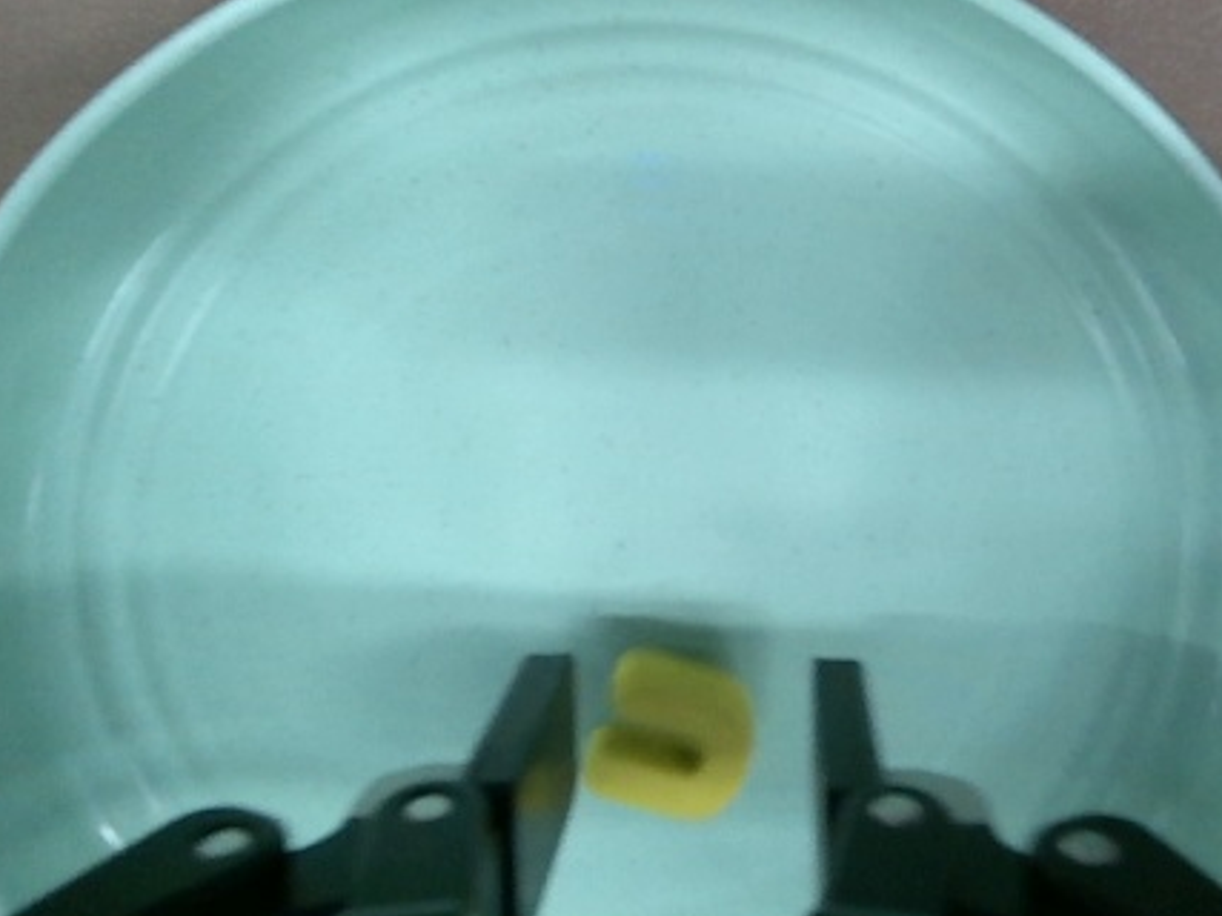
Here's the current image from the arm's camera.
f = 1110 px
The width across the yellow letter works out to 2.2 cm.
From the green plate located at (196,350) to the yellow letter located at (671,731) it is 8.8 cm.
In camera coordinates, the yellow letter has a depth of 16.6 cm.
